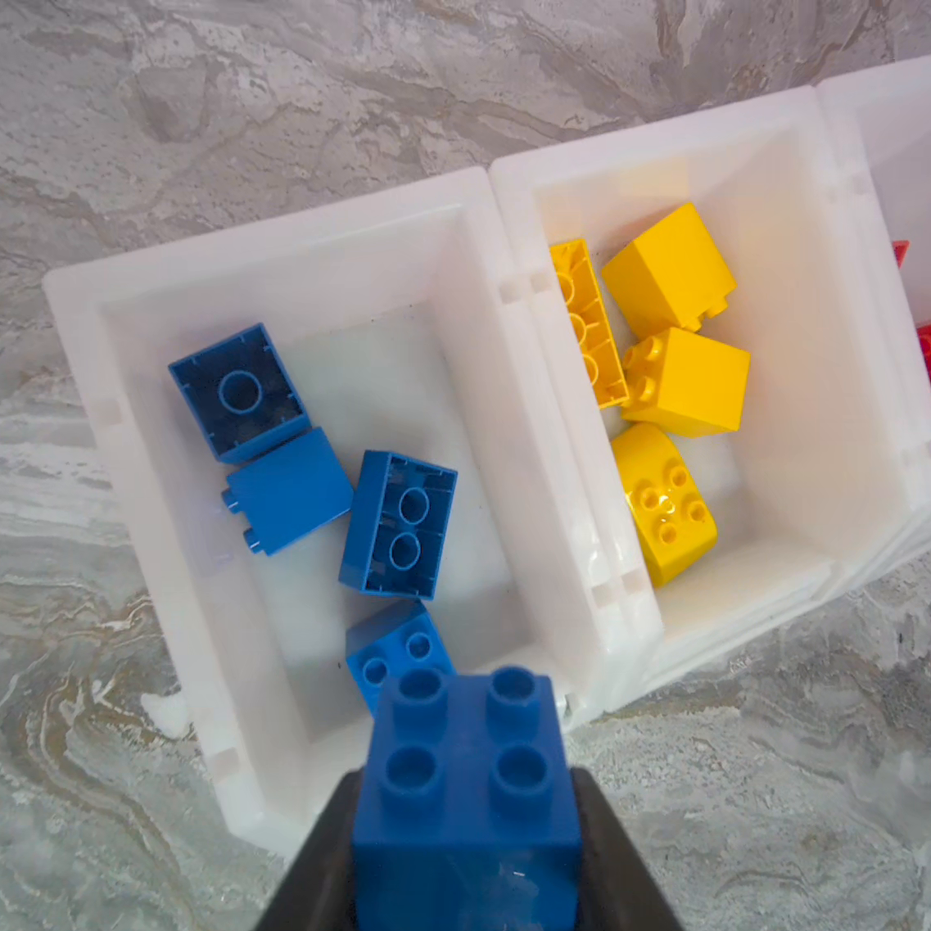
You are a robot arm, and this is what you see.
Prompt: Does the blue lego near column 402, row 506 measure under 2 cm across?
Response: no

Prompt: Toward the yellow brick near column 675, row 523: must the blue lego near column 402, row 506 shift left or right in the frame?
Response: right

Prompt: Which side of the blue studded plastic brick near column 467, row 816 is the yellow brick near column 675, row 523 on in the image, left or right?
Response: right

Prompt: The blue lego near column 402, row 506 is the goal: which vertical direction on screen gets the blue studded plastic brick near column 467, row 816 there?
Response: up

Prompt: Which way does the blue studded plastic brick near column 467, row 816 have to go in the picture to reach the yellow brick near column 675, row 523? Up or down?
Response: up

